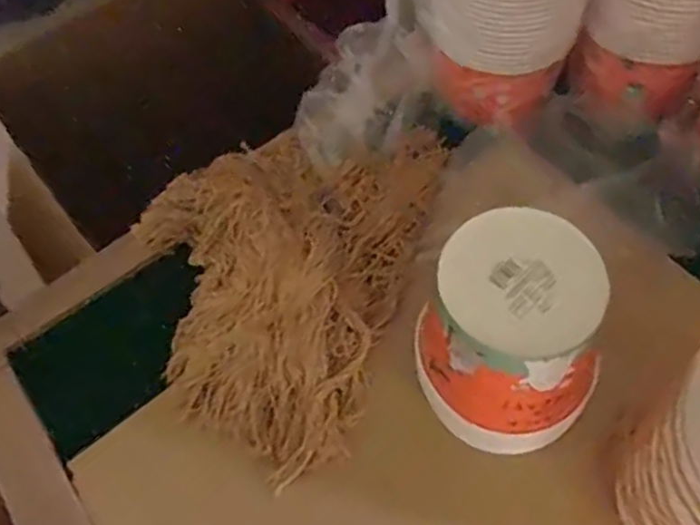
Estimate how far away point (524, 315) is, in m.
0.505
